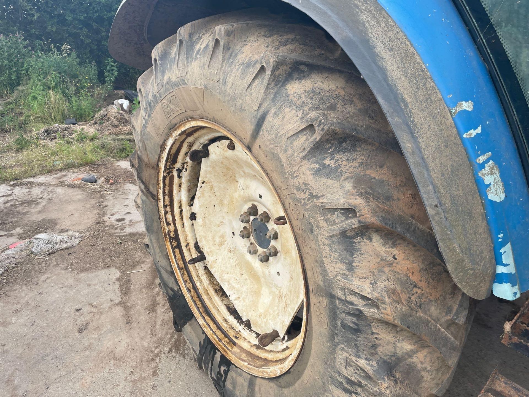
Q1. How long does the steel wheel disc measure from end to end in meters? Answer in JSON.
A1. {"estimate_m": 0.98}

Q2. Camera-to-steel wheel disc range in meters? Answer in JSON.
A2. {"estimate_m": 1.96}

